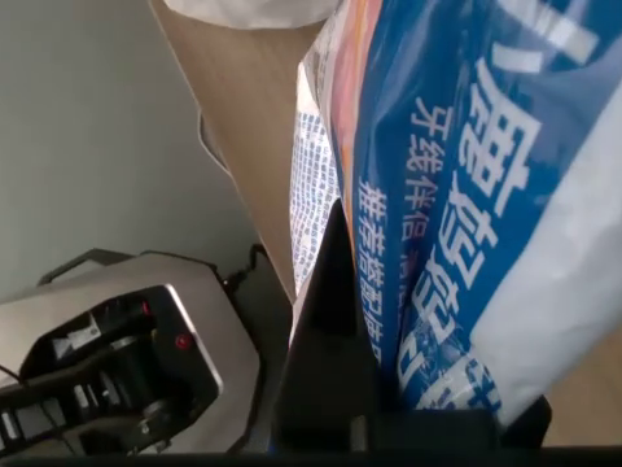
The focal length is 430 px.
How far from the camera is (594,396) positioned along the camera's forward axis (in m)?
0.357

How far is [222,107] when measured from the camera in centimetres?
45.7

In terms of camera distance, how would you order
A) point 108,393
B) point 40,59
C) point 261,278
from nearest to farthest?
1. point 108,393
2. point 261,278
3. point 40,59

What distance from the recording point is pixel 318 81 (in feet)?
0.342

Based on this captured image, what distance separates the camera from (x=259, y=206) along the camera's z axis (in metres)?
0.417

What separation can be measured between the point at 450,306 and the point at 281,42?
48.8 cm

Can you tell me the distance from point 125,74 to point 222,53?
105.7 centimetres

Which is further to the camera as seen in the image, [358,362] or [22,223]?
[22,223]

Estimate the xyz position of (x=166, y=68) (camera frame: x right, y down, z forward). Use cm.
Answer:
(-45.7, -52.9, 137.9)

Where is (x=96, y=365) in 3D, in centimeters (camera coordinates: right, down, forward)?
(-43.5, 26.9, 89.2)

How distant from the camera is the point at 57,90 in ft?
4.398

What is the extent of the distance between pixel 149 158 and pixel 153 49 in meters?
0.409

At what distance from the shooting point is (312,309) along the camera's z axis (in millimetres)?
84

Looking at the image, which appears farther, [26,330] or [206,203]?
[206,203]

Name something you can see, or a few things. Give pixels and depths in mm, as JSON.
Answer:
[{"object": "pouch", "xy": [512, 195], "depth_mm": 45}]

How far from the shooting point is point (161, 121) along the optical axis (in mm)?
1309

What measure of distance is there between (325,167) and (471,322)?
67 millimetres

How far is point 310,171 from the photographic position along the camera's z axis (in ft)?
0.402
